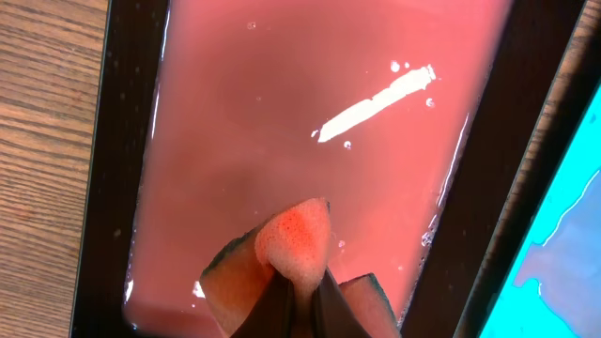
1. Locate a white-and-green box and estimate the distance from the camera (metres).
Not found
